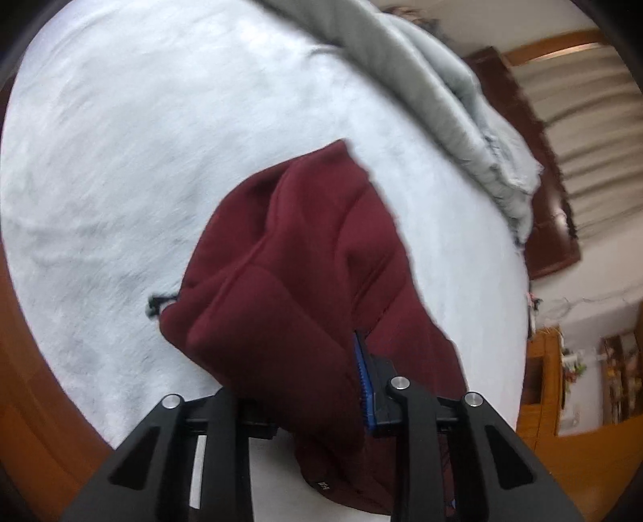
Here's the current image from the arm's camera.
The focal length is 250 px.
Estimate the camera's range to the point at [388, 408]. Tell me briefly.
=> I'd say 6.5 centimetres.
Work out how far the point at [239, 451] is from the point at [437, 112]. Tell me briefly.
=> Somewhere around 65.4 centimetres.
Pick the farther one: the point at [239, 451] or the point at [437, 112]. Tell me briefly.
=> Looks like the point at [437, 112].
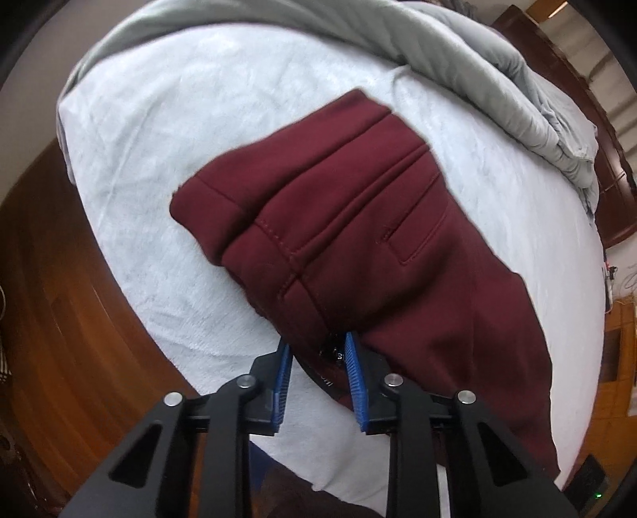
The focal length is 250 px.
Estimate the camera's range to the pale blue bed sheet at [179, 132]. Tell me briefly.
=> I'd say 14.3 centimetres.
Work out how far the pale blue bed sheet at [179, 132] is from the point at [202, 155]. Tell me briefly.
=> Somewhere around 3.4 centimetres.
